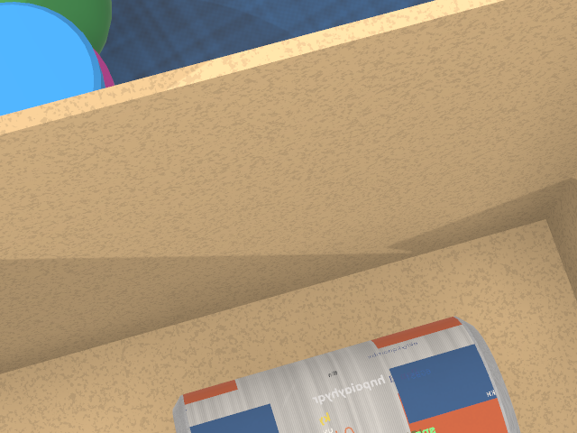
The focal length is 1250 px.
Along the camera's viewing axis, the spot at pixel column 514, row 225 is 50.4 cm out.
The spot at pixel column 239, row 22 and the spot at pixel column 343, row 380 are 18.8 cm apart.
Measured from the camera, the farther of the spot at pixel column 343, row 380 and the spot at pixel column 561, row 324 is the spot at pixel column 561, row 324.
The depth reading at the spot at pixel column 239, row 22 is 54.1 cm.
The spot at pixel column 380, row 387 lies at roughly 41.7 cm from the camera.
